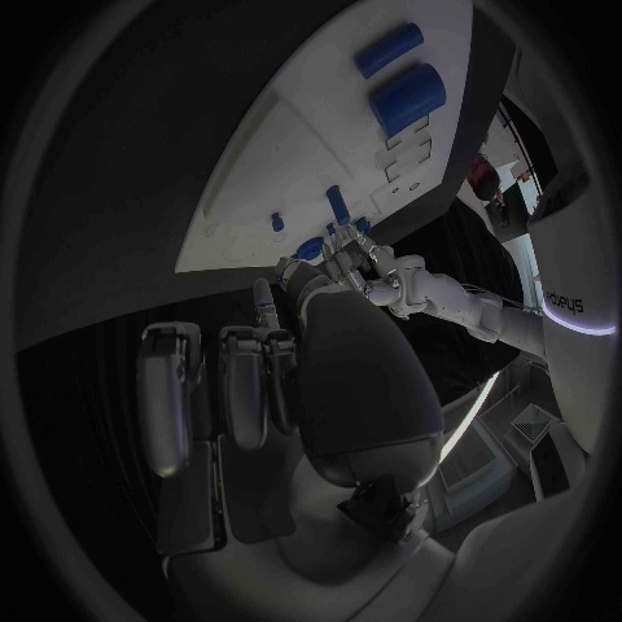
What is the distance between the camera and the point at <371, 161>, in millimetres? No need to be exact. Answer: Close to 179 millimetres.
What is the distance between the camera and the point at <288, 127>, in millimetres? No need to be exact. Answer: Its depth is about 95 millimetres.
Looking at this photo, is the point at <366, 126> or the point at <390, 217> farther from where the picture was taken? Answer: It would be the point at <390, 217>.
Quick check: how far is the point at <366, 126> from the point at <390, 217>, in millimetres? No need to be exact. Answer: The distance is about 317 millimetres.
